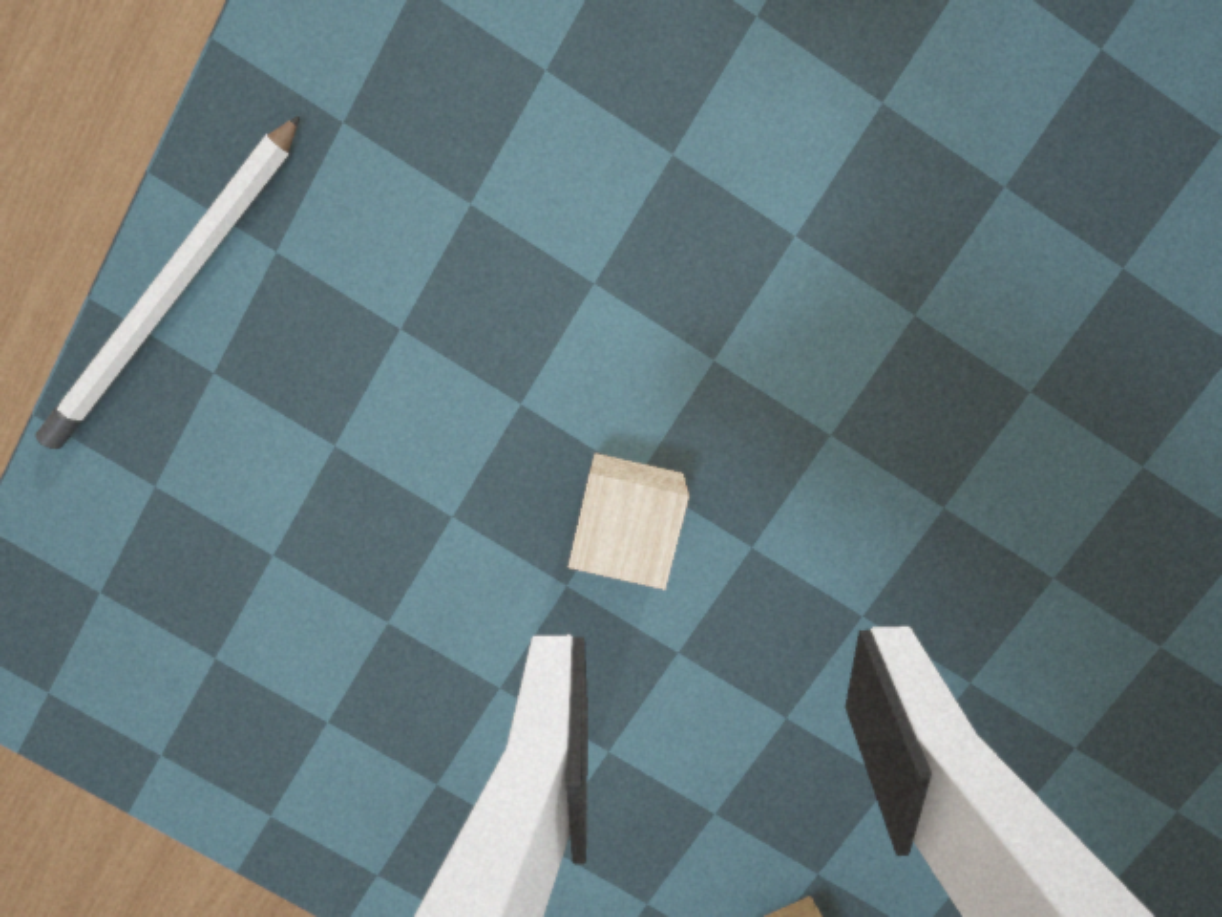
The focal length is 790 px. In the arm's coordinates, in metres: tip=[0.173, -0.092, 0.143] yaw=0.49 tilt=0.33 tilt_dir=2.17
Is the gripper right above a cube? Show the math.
Cube: at (629, 522)
Spot straight below the gripper: (679, 494)
Error right in the image ≈ -0.016 m
Error up in the image ≈ -0.009 m
Image right, in the arm's axes = (cos(yaw), sin(yaw)) = (cos(0.49), sin(0.49)) = (0.882, 0.471)
Image up, in the arm's axes = (-sin(yaw), cos(yaw)) = (-0.471, 0.882)
Move = error right × image right + error up × image up = -0.016 × (0.882, 0.471) + (-0.009) × (-0.471, 0.882) = (-0.010, -0.015) m
New position = tip + move = (0.173, -0.092) + (-0.010, -0.015) = (0.163, -0.107) m
Distance to move = √((-0.010)² + (-0.015)²) = 0.018 m
Lined up (within 0.02 m)? 0.018 < 0.02, so yes
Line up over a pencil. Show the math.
Pencil: at (168, 285)
Spot straight below the gripper: (679, 494)
Error right in the image ≈ -0.166 m
Error up in the image ≈ 0.068 m
Image right, in the arm's axes = (cos(yaw), sin(yaw)) = (cos(0.49), sin(0.49)) = (0.882, 0.471)
Image up, in the arm's axes = (-sin(yaw), cos(yaw)) = (-0.471, 0.882)
Move = error right × image right + error up × image up = -0.166 × (0.882, 0.471) + 0.068 × (-0.471, 0.882) = (-0.178, -0.018) m
New position = tip + move = (0.173, -0.092) + (-0.178, -0.018) = (-0.005, -0.110) m
Distance to move = √((-0.178)² + (-0.018)²) = 0.179 m
Lined up already (within 0.02 m)? 0.179 ≥ 0.02, so no
